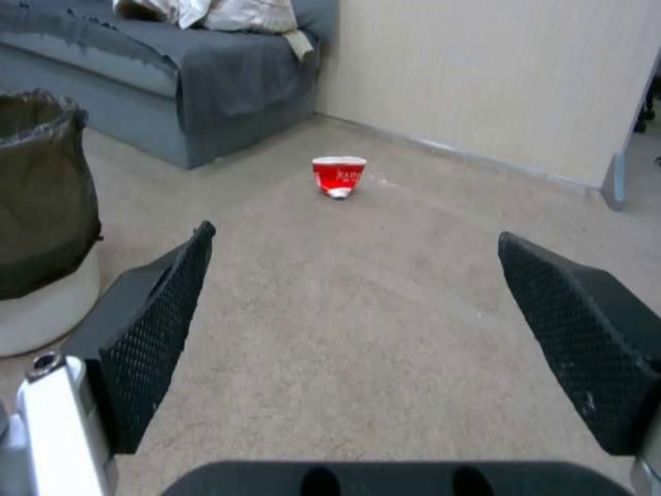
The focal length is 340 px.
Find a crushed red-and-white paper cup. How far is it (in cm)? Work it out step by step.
Location: (338, 174)
Endpoints: (315, 177), (360, 177)
Apparent size = 360 - 315 = 45 px
Real size ≈ 13.1 cm
Distance = focal length · real size / apparent size = 340 · 13.1 / 45 = 99.0 cm
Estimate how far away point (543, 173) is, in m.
1.26
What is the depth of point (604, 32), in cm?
106.6
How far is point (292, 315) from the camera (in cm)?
62.6
